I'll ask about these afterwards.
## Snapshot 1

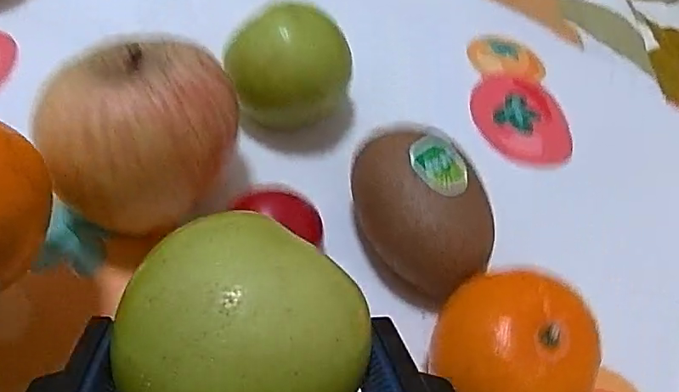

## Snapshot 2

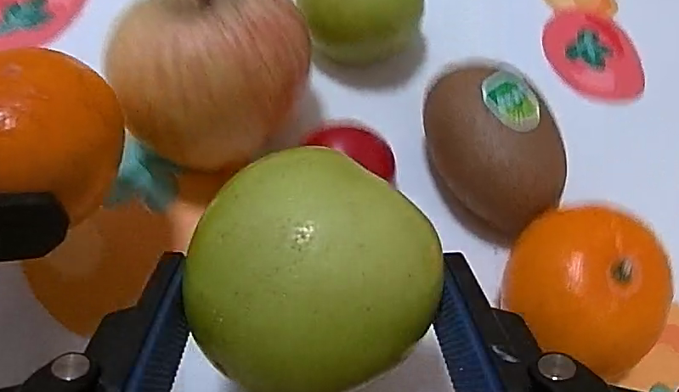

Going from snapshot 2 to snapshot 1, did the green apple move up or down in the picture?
Down.
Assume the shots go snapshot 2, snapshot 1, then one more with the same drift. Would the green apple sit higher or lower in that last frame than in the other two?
Lower.
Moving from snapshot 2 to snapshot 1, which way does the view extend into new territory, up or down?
Up.
